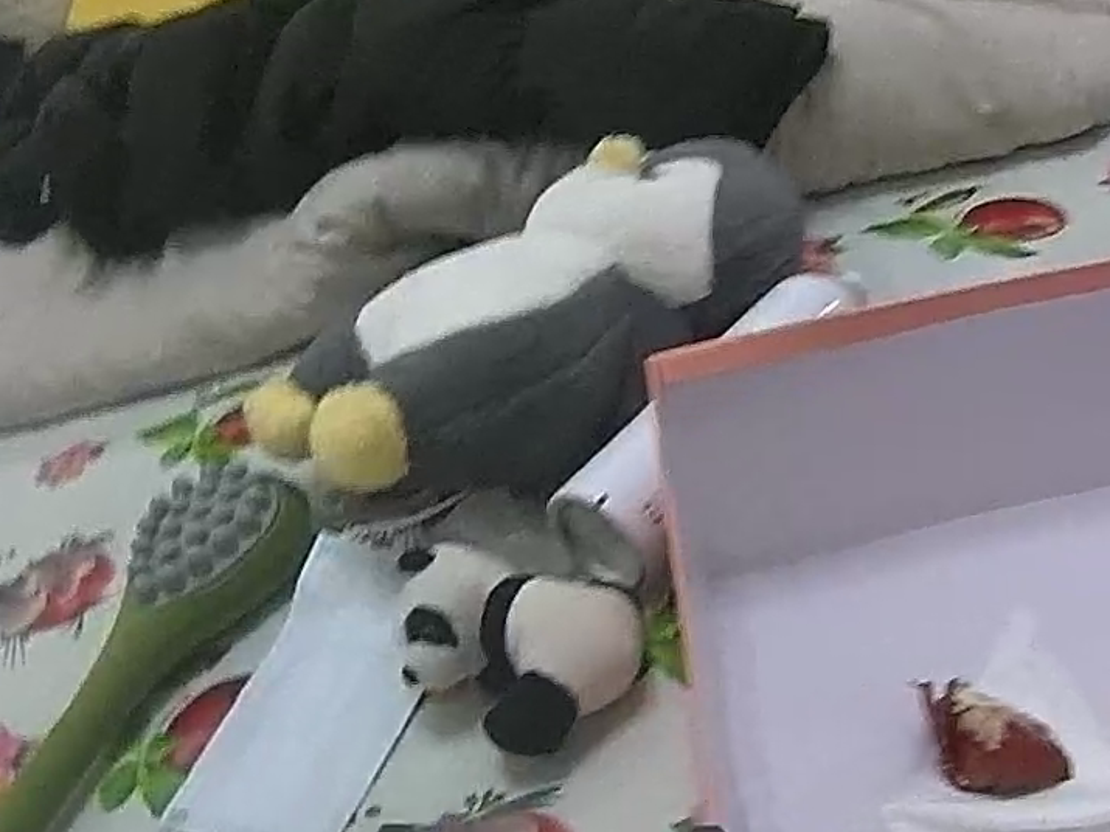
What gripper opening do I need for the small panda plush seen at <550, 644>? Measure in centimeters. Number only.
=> 6.8
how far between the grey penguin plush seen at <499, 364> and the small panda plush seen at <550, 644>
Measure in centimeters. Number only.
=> 14.0
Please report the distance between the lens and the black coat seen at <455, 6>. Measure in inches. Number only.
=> 27.1
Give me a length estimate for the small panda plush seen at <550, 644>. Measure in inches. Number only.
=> 3.8
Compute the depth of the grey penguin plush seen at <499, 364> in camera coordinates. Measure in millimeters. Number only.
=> 523
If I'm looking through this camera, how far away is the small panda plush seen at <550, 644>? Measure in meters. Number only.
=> 0.465
